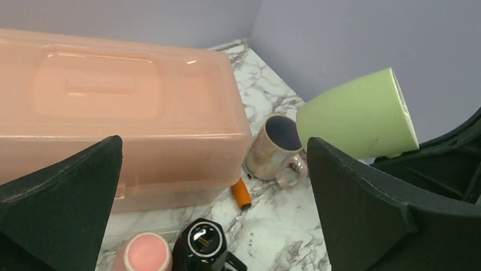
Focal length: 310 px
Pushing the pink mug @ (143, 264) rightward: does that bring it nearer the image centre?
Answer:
yes
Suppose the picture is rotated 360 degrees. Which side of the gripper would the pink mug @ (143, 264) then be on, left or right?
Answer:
left
